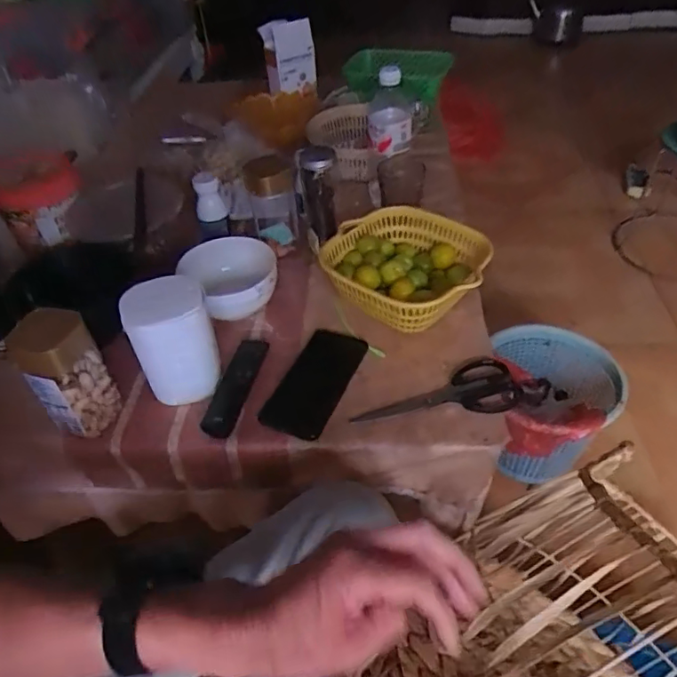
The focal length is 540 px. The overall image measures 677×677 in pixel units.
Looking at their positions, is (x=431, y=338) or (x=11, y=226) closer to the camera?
(x=431, y=338)

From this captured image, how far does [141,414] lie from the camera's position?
631mm

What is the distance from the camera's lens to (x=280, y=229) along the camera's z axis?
86.8 cm

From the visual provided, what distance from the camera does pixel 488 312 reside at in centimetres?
149.3

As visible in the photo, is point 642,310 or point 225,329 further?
point 642,310

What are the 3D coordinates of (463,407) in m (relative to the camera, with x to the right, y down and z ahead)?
(0.142, 0.079, 0.621)

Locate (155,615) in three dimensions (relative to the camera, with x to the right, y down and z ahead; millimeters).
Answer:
(-115, 174, 343)

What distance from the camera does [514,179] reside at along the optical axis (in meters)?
1.809

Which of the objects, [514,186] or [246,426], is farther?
[514,186]

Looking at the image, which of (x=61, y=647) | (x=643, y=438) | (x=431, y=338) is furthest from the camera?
(x=643, y=438)

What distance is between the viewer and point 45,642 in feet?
1.117

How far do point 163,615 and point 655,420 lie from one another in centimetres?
103.3

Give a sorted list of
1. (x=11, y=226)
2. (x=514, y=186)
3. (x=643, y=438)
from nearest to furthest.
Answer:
(x=11, y=226), (x=643, y=438), (x=514, y=186)

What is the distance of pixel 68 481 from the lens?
66.9 centimetres

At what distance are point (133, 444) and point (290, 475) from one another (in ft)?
0.588

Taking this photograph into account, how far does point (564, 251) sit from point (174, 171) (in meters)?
1.075

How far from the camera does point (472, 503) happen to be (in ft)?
2.084

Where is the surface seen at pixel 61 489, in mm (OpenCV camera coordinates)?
(-346, 189, 680)

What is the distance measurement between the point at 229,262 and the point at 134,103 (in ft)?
1.706

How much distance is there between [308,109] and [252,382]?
31.94 inches

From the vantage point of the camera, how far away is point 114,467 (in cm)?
64.8

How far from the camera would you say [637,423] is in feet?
3.456

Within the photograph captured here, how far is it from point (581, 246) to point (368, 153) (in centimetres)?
85.4
